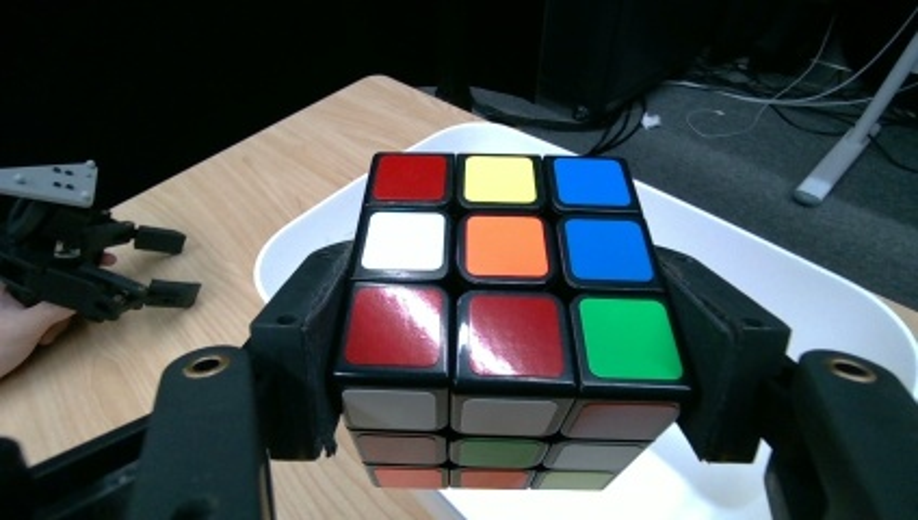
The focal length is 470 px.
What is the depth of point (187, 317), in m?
0.408
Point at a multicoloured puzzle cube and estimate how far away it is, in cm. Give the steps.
Position in the image: (512, 378)
Endpoints: (346, 318), (675, 324)
Apparent size = sqrt((675 - 346)^2 + (324 - 318)^2) = 329 px
Real size: about 5.6 cm
Distance = focal length * real size / apparent size = 470 * 5.6 / 329 = 8.0 cm
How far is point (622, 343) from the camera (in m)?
0.078
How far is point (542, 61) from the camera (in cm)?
157.9
